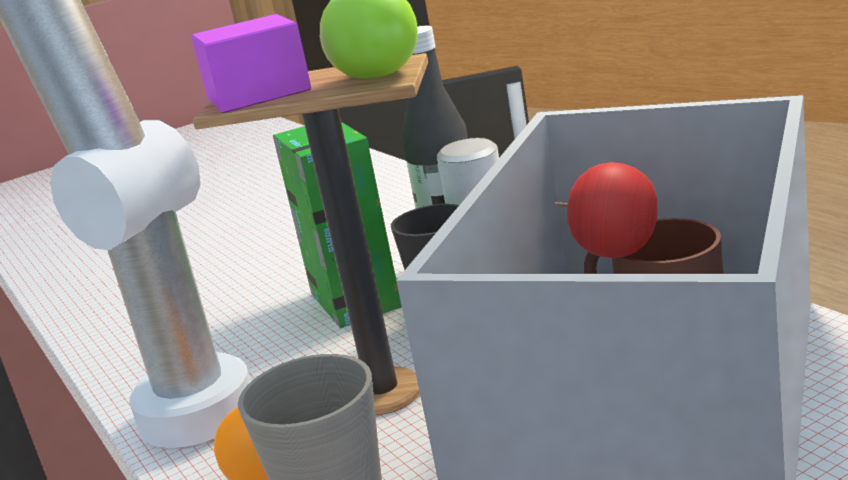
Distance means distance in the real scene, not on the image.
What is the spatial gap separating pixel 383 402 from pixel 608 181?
0.774ft

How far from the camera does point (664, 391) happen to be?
53.7 cm

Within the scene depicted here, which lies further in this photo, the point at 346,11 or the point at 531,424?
the point at 346,11

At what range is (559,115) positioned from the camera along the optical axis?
805 millimetres

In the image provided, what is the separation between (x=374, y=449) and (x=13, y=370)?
1.236 meters

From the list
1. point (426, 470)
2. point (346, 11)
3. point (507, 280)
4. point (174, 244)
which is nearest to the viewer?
point (507, 280)

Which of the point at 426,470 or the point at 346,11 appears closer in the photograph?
the point at 346,11

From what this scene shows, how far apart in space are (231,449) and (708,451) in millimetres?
310

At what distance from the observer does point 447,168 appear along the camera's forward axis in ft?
2.874

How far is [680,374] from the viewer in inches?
20.82

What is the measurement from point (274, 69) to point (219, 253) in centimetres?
49.9

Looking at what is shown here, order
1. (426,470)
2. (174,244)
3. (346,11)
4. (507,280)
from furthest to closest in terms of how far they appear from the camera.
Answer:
1. (174,244)
2. (426,470)
3. (346,11)
4. (507,280)

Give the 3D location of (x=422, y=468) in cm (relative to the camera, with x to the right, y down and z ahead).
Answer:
(-0.1, 15.5, 69.3)

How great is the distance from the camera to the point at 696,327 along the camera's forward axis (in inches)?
20.25

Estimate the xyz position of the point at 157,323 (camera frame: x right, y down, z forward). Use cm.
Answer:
(-19.5, 6.1, 74.7)

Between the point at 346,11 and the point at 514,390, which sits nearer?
the point at 514,390

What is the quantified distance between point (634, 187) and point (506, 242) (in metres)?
0.096

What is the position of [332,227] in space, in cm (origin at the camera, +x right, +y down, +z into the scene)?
(-6.5, -0.9, 72.8)

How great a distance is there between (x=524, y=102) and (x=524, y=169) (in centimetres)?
131.8

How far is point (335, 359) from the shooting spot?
629 mm

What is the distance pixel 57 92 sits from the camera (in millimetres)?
691

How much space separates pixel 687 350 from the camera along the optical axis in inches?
20.54

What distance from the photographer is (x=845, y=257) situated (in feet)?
9.409
